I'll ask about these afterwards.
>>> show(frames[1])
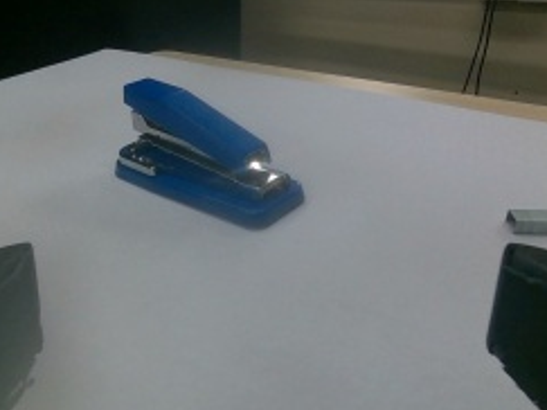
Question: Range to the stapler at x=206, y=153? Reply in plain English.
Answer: Somewhere near 0.293 metres.

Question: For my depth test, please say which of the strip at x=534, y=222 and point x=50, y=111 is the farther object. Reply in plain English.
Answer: Point x=50, y=111 is deeper.

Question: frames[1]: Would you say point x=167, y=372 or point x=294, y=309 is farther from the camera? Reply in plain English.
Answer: Point x=294, y=309 is the farther one.

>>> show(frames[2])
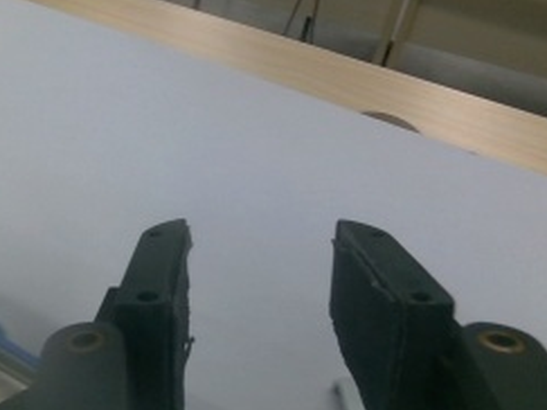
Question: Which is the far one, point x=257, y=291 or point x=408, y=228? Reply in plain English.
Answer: Point x=408, y=228 is deeper.

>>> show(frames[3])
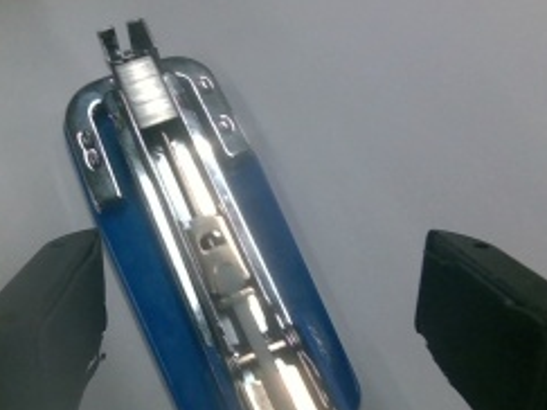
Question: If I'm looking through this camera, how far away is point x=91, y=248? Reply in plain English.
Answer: 0.086 metres or so.

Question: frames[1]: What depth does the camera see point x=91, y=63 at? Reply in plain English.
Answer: Point x=91, y=63 sits about 0.621 metres away.

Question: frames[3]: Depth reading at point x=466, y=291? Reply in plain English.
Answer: The depth is 0.086 metres.

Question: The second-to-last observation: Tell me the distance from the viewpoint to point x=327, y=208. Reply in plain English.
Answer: That's 0.224 metres.

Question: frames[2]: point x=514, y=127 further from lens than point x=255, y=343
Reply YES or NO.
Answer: YES.

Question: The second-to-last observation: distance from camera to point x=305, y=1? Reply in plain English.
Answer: Estimated at 1.305 metres.

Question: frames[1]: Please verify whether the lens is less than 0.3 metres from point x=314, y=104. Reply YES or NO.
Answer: NO.

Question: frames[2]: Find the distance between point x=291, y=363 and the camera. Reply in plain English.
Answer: Point x=291, y=363 sits about 0.165 metres away.

